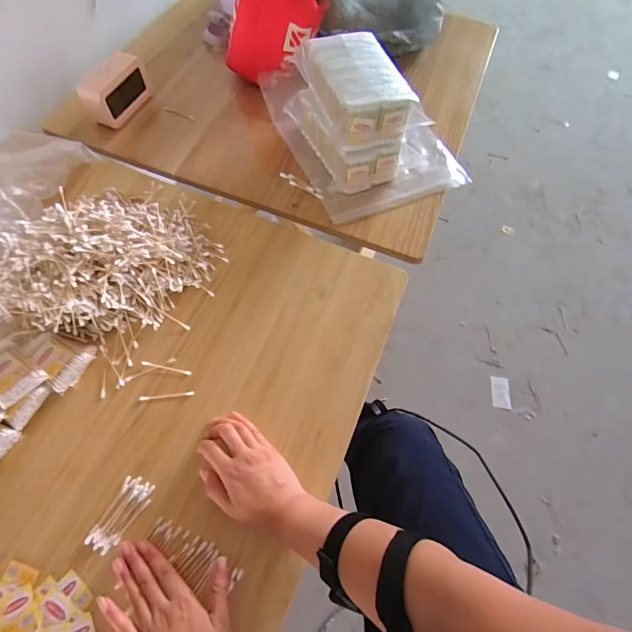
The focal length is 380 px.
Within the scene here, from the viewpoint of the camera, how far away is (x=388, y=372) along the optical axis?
112.3cm

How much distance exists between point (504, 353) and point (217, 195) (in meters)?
0.955

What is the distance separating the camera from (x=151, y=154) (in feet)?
2.390

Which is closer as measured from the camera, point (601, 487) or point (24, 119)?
point (24, 119)

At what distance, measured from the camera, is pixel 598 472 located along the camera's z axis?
43.94 inches

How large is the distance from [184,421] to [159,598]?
0.192m

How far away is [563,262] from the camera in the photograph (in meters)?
1.340

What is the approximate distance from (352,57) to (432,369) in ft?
2.703

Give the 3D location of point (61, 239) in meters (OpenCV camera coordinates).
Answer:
(-0.329, -0.099, 0.497)

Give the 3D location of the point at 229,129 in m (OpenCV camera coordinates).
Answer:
(-0.172, -0.372, 0.766)

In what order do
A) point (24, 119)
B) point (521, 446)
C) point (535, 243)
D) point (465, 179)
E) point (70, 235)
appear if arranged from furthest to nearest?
point (535, 243)
point (521, 446)
point (24, 119)
point (465, 179)
point (70, 235)

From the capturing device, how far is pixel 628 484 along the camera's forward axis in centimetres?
111.9

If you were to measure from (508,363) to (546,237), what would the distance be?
0.513m

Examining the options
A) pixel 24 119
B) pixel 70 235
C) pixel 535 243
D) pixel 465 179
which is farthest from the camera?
pixel 535 243

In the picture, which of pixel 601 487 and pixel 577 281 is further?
pixel 577 281

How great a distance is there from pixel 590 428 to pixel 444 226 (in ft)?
2.481

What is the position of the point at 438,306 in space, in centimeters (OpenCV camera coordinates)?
(39.7, -3.2, 124.8)

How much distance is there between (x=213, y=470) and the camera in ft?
1.511

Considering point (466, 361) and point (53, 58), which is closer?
point (53, 58)

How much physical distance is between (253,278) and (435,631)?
48.4 cm

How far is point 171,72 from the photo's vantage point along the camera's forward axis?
842mm

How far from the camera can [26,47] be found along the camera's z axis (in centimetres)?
77.5

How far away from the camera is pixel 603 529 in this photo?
3.496ft
